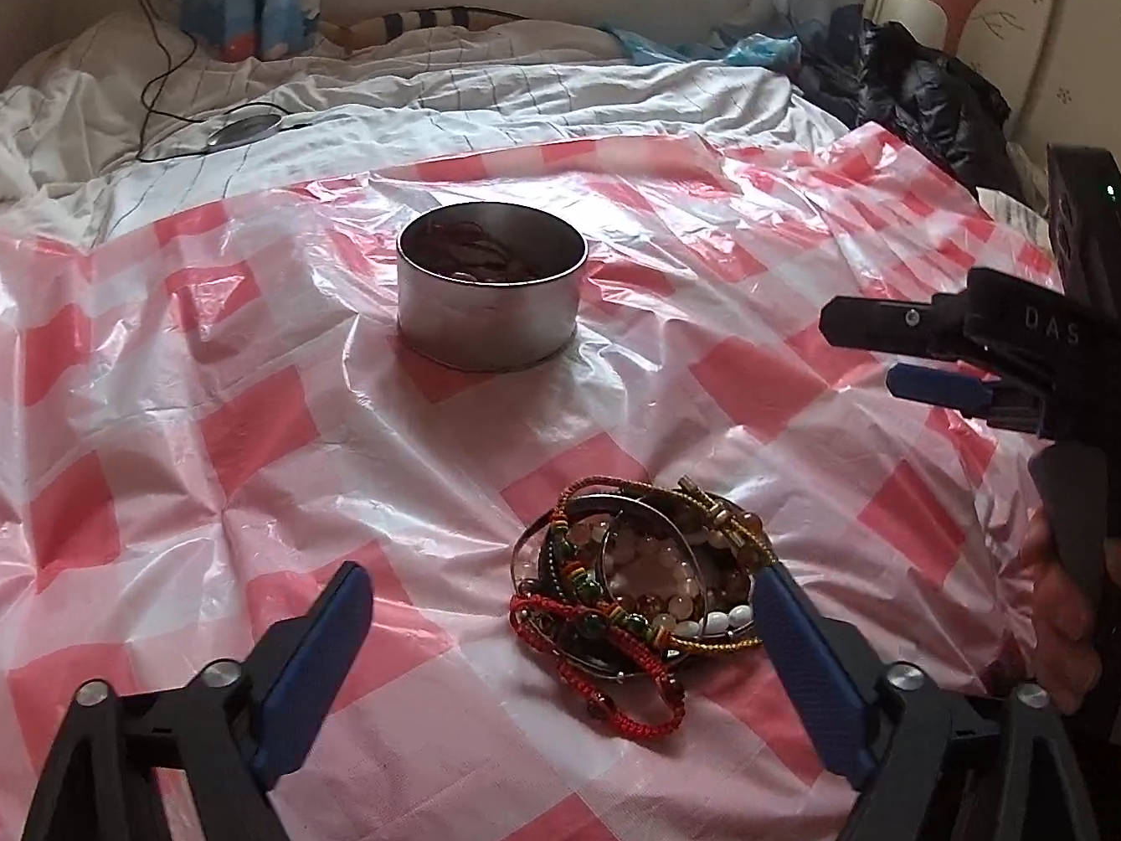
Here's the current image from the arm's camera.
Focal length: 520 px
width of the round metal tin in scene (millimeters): 87
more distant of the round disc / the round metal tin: round disc
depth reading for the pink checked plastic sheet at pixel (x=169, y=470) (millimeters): 178
